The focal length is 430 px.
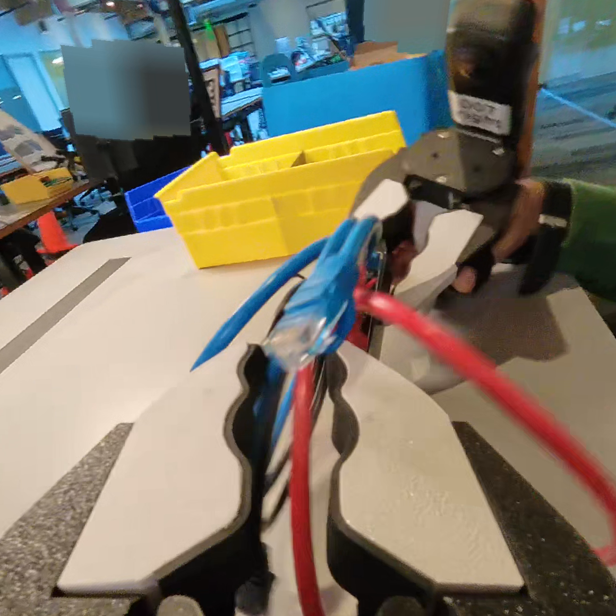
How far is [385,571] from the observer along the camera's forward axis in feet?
0.198

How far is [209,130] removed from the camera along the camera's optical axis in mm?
1664

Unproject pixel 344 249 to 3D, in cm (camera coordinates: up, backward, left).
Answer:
(1.6, -13.5, -1.0)

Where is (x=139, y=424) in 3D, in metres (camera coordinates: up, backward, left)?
(-0.026, -0.089, 0.037)

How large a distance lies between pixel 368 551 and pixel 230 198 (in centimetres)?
50.1

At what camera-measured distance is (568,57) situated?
188.24 inches

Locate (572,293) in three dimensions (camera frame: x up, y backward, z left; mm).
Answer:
(6, -358, -210)

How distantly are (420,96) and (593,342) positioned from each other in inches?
28.49

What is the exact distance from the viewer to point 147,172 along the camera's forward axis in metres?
2.223

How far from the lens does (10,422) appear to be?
0.360m

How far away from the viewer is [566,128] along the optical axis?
3941 millimetres

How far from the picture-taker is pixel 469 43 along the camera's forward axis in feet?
0.851

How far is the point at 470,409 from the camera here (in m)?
0.270

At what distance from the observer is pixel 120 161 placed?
2064 millimetres
